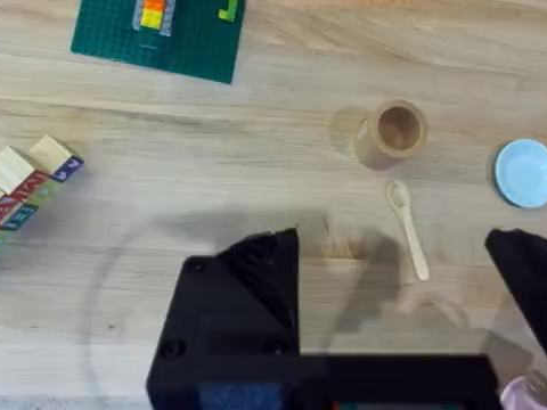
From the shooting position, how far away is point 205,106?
438mm

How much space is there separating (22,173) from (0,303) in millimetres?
131

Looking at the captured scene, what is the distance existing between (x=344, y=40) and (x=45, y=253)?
37.8cm

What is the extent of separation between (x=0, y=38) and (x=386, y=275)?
0.455 m

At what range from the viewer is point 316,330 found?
0.420m

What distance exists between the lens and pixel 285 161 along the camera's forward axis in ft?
1.438

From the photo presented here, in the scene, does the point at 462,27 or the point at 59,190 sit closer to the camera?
the point at 59,190

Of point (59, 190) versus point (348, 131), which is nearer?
point (59, 190)

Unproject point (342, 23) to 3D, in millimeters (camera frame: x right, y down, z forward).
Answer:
(78, -203, 463)

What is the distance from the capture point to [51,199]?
1.355ft

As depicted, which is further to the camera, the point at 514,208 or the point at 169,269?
the point at 514,208

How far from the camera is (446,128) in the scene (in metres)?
0.460

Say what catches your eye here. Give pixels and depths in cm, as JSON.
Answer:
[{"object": "green baseplate", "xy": [161, 33], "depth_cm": 37.5}, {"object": "brown container", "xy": [397, 129], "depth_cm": 42.5}, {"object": "light blue plate", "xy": [527, 172], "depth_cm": 45.7}, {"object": "wooden spoon", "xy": [408, 228], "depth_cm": 43.9}]

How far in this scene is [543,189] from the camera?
453 mm

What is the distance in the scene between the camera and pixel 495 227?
45.0cm

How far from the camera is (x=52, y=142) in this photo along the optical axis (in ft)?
1.280

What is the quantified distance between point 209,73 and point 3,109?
7.83 inches

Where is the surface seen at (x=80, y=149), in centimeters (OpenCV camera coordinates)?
(-18.9, -5.4, 42.1)
